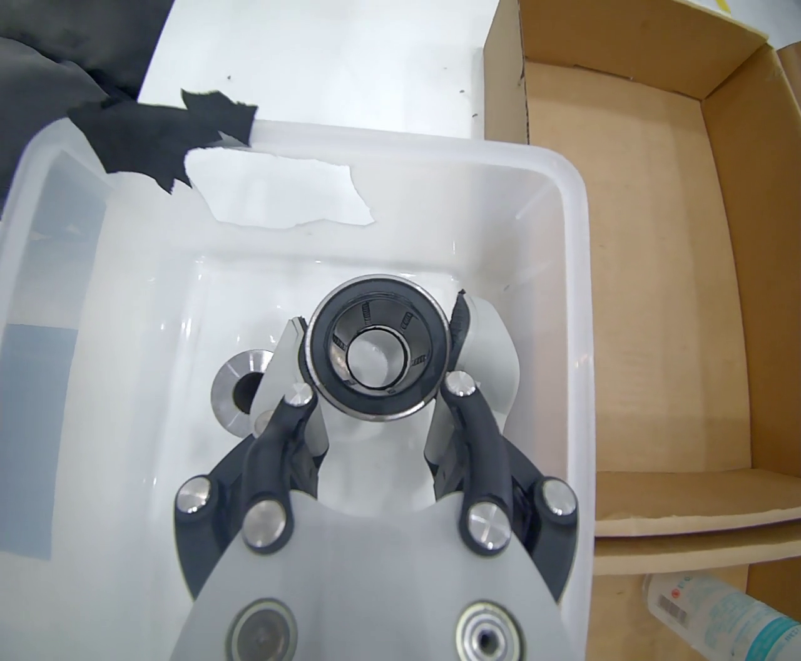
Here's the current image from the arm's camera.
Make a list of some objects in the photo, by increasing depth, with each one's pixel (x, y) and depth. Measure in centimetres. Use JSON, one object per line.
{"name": "silver metal ring", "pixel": [485, 631], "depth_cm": 4.4}
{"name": "black fabric", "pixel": [154, 141], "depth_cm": 10.2}
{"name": "silver metal ring", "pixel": [236, 420], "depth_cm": 12.7}
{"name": "clear plastic bin", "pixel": [123, 298], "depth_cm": 16.0}

